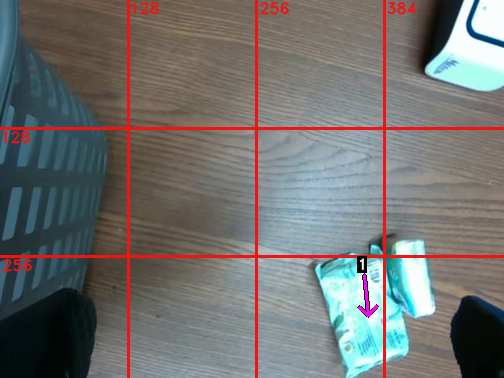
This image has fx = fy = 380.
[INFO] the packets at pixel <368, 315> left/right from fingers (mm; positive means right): 101
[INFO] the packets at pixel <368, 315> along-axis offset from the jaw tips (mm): 214
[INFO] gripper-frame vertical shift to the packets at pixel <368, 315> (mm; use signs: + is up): -223
